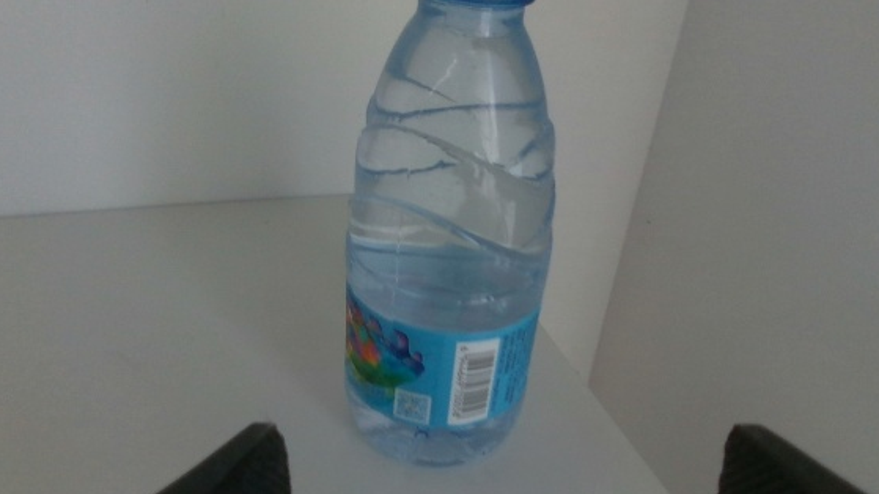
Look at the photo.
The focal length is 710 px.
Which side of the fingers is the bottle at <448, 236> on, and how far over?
left 0.012 m
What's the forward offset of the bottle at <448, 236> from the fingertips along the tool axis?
0.089 m
